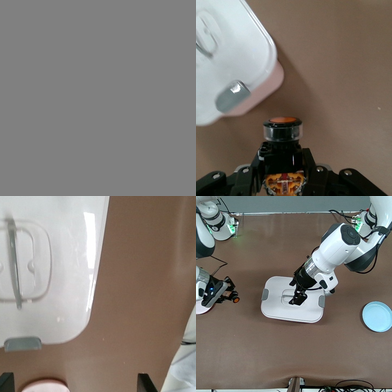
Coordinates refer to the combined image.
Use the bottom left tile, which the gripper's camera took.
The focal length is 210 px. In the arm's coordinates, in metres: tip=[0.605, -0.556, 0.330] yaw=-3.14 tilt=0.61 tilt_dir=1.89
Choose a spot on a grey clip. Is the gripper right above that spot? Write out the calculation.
Grey clip: at (23, 344)
Where the gripper would land: (54, 274)
Error right in the image ~ -0.070 m
Error up in the image ~ -0.131 m
Image right, in the arm's axes = (cos(yaw), sin(yaw)) = (cos(-3.14), sin(-3.14)) = (-1.000, -0.002)
Image up, in the arm's axes = (-sin(yaw), cos(yaw)) = (0.002, -1.000)
Move = error right * image right + error up * image up = -0.070 * (-1.000, -0.002) + (-0.131) * (0.002, -1.000) = (0.070, 0.131) m
Target = tip + move = (0.605, -0.556) + (0.070, 0.131) = (0.675, -0.425) m
Distance to move = sqrt(0.070**2 + 0.131**2) = 0.149 m
Lined up (within 0.02 m)? 0.149 >= 0.02, so no
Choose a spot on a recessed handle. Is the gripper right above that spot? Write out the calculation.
Recessed handle: at (13, 263)
Where the gripper would land: (54, 274)
Error right in the image ~ -0.052 m
Error up in the image ~ 0.024 m
Image right, in the arm's axes = (cos(yaw), sin(yaw)) = (cos(-3.14), sin(-3.14)) = (-1.000, -0.002)
Image up, in the arm's axes = (-sin(yaw), cos(yaw)) = (0.002, -1.000)
Move = error right * image right + error up * image up = -0.052 * (-1.000, -0.002) + 0.024 * (0.002, -1.000) = (0.052, -0.024) m
Target = tip + move = (0.605, -0.556) + (0.052, -0.024) = (0.657, -0.580) m
Distance to move = sqrt(0.052**2 + (-0.024)**2) = 0.057 m
Lined up (within 0.02 m)? 0.057 >= 0.02, so no
